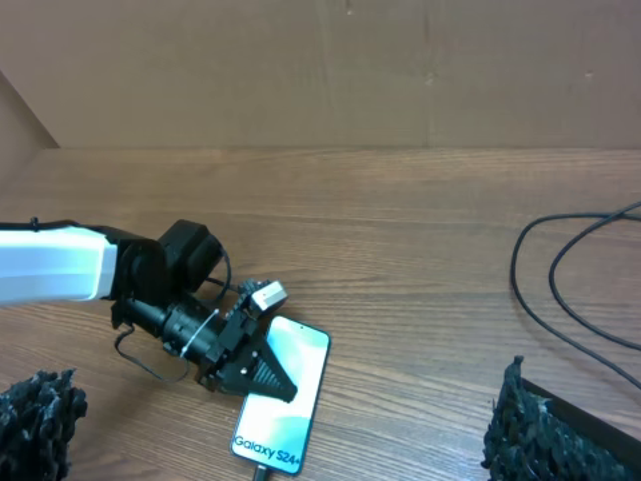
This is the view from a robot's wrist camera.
What does the arm have to do, in the gripper's frame, to bring its fingertips to the phone? Reply in plain English.
0.6 inches left, 11.6 inches down and 10.4 inches forward to reach the phone.
